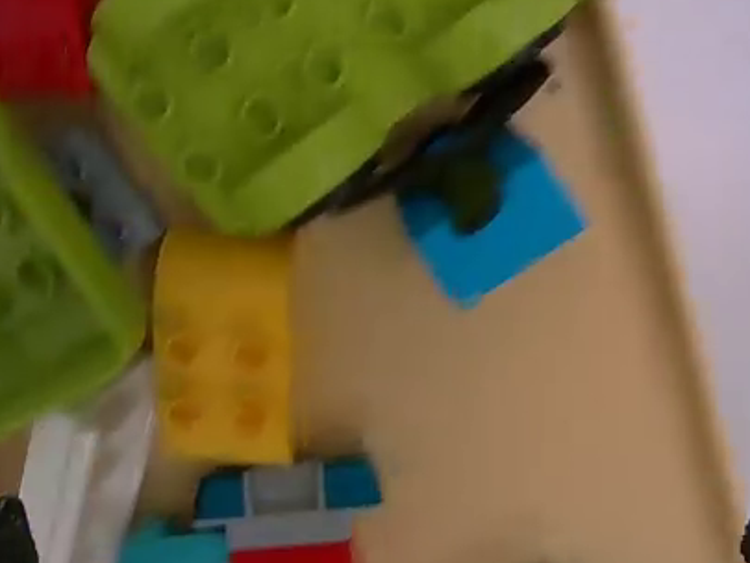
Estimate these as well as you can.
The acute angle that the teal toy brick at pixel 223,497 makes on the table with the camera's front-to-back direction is 79°.
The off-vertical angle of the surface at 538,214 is 89°.
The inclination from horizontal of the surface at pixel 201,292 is 22°.
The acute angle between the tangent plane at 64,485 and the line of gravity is 87°.
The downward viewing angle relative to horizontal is 71°.
